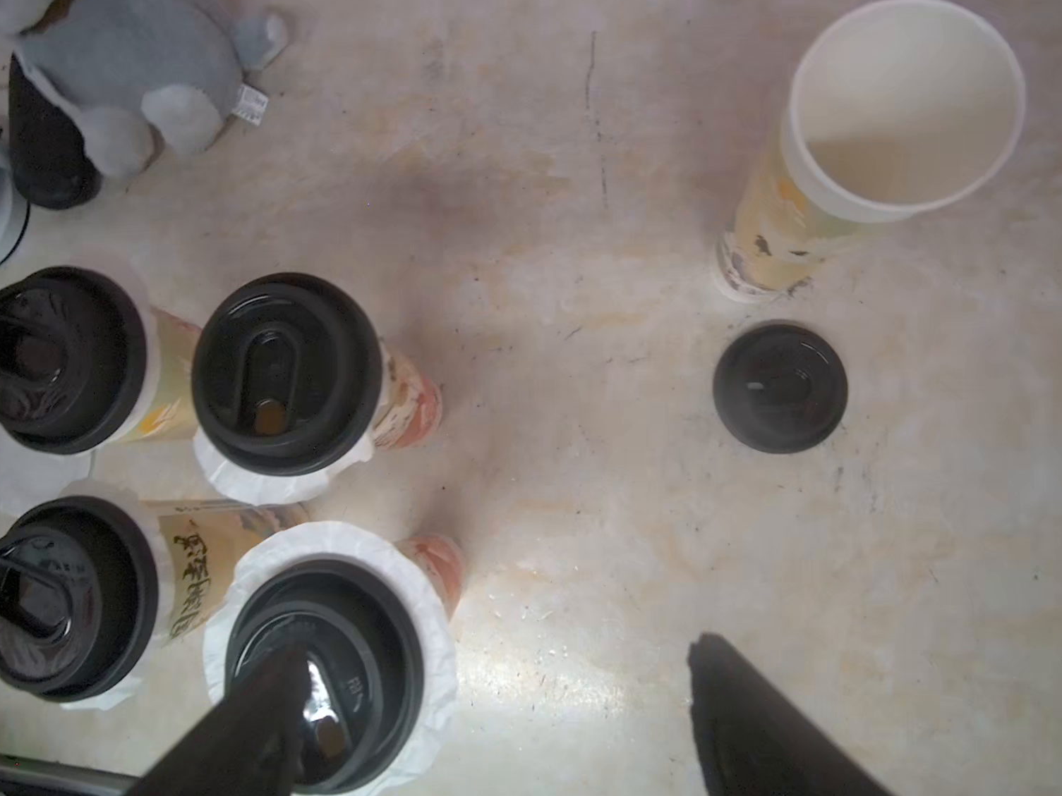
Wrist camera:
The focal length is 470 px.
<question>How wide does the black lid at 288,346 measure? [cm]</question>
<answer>8 cm or so.</answer>
